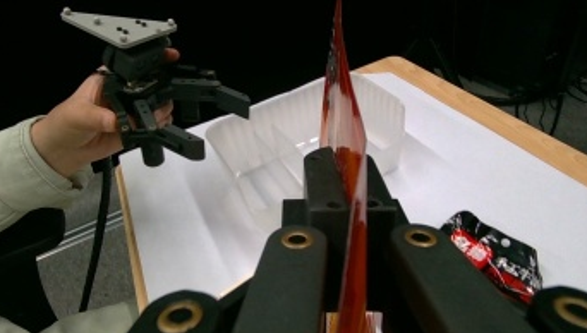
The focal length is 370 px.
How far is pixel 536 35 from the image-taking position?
1498 mm

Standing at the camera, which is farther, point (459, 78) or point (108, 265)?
point (459, 78)

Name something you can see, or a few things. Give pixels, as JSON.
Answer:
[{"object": "clear tray", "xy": [284, 146]}, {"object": "bag", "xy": [340, 91]}]

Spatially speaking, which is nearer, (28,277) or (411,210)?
(411,210)

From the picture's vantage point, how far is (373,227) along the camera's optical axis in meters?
0.078

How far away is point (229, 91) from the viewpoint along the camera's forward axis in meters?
0.379

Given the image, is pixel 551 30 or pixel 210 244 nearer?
pixel 210 244

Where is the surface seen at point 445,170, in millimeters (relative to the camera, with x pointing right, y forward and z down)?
(202, 491, 6)

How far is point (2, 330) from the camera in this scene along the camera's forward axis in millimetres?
426

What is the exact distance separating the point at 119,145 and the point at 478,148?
0.465 m

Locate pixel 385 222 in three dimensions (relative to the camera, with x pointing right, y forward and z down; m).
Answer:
(0.019, 0.078, 0.012)

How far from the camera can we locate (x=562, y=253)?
1.245ft

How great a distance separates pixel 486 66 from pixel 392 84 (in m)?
1.311

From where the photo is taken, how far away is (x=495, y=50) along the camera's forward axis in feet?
5.388

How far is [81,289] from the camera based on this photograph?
127.4cm

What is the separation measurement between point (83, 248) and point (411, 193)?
1.351 metres

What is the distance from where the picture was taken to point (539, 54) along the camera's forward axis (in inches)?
60.47

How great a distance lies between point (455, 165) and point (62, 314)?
128.0 centimetres
